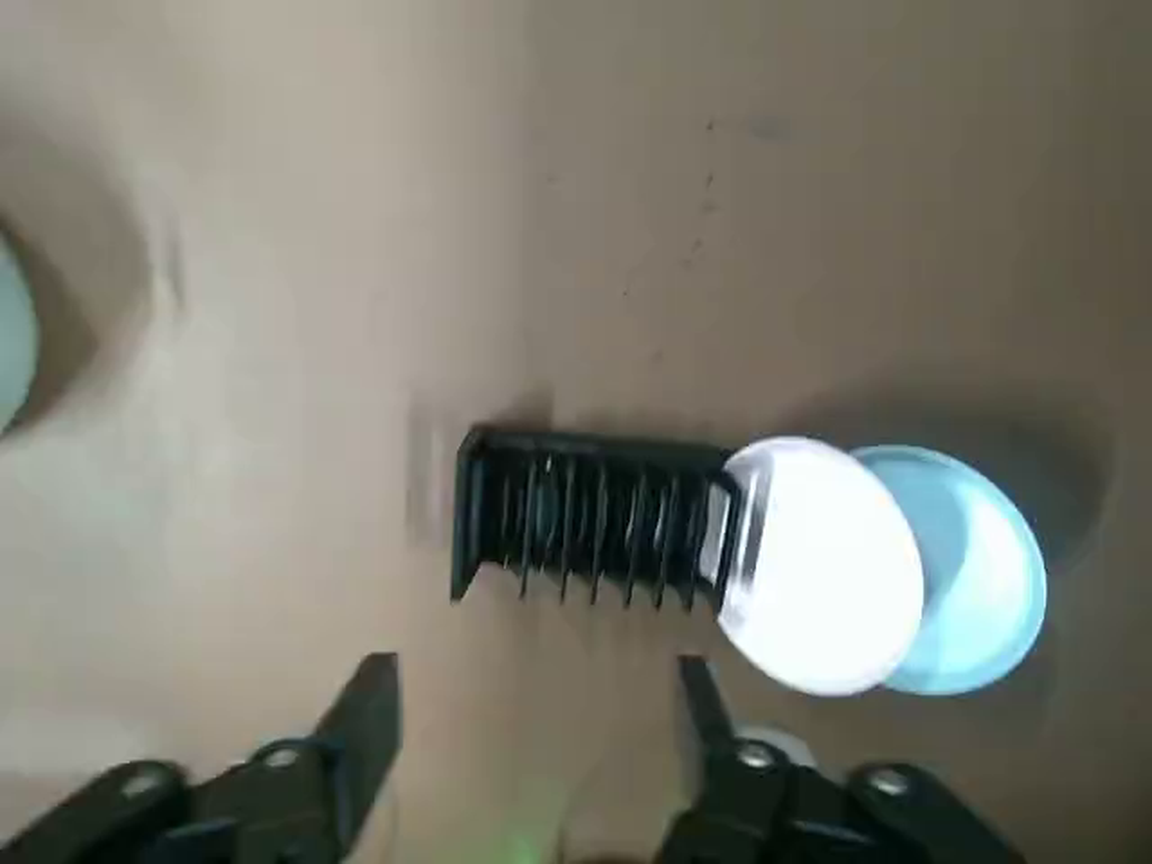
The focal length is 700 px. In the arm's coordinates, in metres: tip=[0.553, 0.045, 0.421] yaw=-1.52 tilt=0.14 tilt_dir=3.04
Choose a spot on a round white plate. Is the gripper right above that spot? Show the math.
Round white plate: pixel (825, 584)
Spot straight below the gripper: (579, 374)
Gap right in the image: about 0.187 m
Gap up in the image: about -0.153 m
Image right, in the arm's axes = (cos(yaw), sin(yaw)) = (cos(-1.52), sin(-1.52)) = (0.051, -0.999)
Image up, in the arm's axes = (-sin(yaw), cos(yaw)) = (0.999, 0.051)
Move = gap right * image right + gap up * image up = 0.187 * (0.051, -0.999) + (-0.153) * (0.999, 0.051) = (-0.143, -0.195) m
Target = tip + move = (0.553, 0.045) + (-0.143, -0.195) = (0.410, -0.150) m
Distance to move = sqrt((-0.143)^2 + (-0.195)^2) = 0.242 m
Lined up (within 0.02 m)? 0.242 >= 0.02, so no
